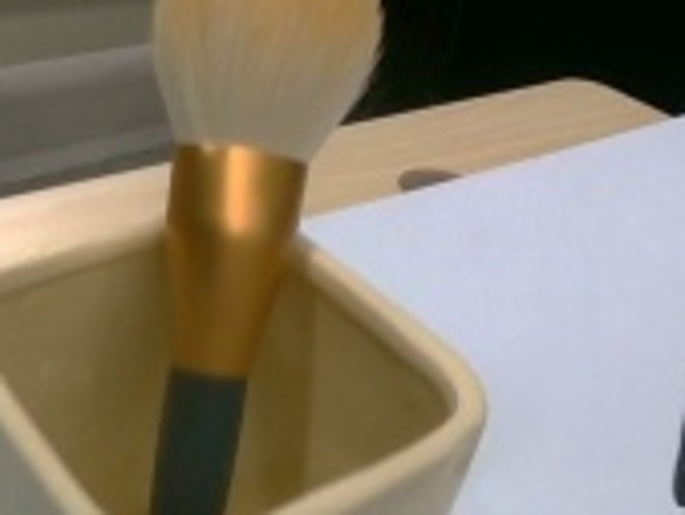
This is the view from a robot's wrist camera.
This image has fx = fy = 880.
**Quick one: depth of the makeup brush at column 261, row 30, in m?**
~0.162 m.

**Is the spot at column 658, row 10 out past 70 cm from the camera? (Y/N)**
Y.

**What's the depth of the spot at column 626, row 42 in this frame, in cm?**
~129.6 cm.

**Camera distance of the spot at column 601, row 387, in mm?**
~356 mm.

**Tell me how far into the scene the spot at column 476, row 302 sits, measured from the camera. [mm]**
~385 mm.

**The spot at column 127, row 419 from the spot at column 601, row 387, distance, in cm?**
~21.3 cm.

